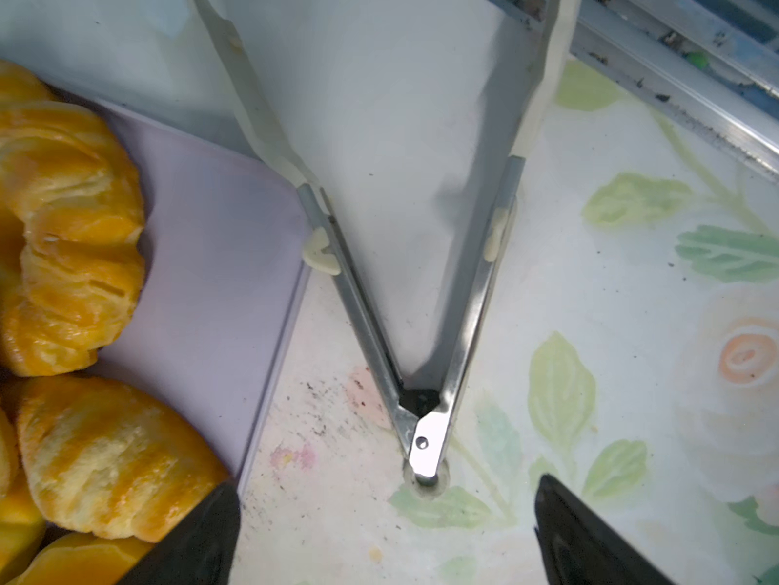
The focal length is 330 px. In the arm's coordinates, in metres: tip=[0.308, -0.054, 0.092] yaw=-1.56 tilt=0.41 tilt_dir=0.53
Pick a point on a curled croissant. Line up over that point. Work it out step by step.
Curled croissant: pixel (24, 202)
Spot straight below the gripper: (406, 405)
Offset right in the picture ~ -0.164 m
Offset up in the picture ~ 0.087 m
Picture right, in the arm's axes = (cos(yaw), sin(yaw)) = (cos(-1.56), sin(-1.56)) = (0.011, -1.000)
Picture up, in the arm's axes = (-sin(yaw), cos(yaw)) = (1.000, 0.011)
Move = offset right * picture right + offset up * picture up = -0.164 * (0.011, -1.000) + 0.087 * (1.000, 0.011) = (0.085, 0.165) m
Target = tip + move = (0.308, -0.054) + (0.085, 0.165) = (0.393, 0.111) m
Length of the move = sqrt(0.085**2 + 0.165**2) = 0.186 m
Lined up before the move (within 0.02 m)? 0.186 >= 0.02, so no
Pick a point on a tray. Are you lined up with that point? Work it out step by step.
Tray: pixel (200, 349)
Spot straight below the gripper: (406, 405)
Offset right in the picture ~ -0.118 m
Offset up in the picture ~ 0.017 m
Picture right, in the arm's axes = (cos(yaw), sin(yaw)) = (cos(-1.56), sin(-1.56)) = (0.011, -1.000)
Picture up, in the arm's axes = (-sin(yaw), cos(yaw)) = (1.000, 0.011)
Move = offset right * picture right + offset up * picture up = -0.118 * (0.011, -1.000) + 0.017 * (1.000, 0.011) = (0.016, 0.118) m
Target = tip + move = (0.308, -0.054) + (0.016, 0.118) = (0.324, 0.064) m
Length of the move = sqrt(0.016**2 + 0.118**2) = 0.119 m
Lined up (within 0.02 m)? 0.119 >= 0.02, so no
